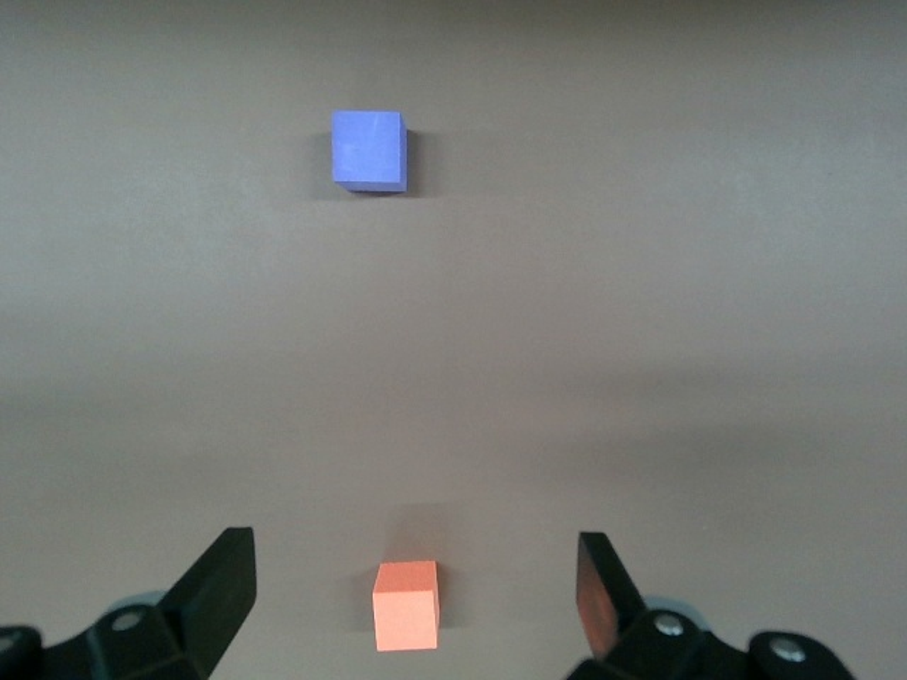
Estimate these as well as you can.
Using top-left origin pixel coordinates, which of the orange block located at [404, 595] or the blue block located at [366, 138] has the maximum vertical coordinate?
Answer:
the orange block
Treating the image as a 2D array with row 0 at the bottom, is the orange block located at [404, 595] in a lower-numbered row than the blue block located at [366, 138]?
Answer:
yes
